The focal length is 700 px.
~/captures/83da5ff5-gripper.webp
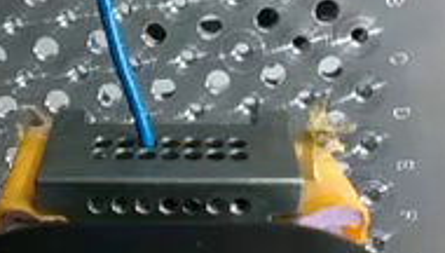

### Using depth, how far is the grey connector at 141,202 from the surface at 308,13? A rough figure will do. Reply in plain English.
My estimate is 0.15 m.

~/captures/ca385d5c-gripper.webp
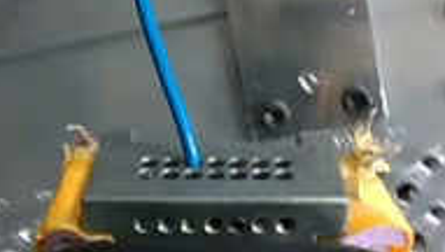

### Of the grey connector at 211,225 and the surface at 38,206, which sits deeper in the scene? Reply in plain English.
Farther: the surface at 38,206

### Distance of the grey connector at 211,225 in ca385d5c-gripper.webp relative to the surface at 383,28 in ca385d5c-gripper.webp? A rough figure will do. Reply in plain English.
The distance is about 0.16 m.

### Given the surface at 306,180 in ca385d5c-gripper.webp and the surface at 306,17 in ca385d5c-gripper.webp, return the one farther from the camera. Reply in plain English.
My answer is the surface at 306,17 in ca385d5c-gripper.webp.

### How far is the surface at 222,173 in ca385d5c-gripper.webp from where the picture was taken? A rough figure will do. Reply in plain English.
About 0.12 m from the camera.

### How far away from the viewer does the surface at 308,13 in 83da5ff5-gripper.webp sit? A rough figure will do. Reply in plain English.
I'd say 0.24 m.

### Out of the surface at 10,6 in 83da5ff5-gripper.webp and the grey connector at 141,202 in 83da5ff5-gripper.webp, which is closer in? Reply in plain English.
The grey connector at 141,202 in 83da5ff5-gripper.webp is closer.

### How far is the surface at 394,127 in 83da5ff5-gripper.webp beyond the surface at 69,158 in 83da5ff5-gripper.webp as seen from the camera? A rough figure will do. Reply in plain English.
0.14 m behind.

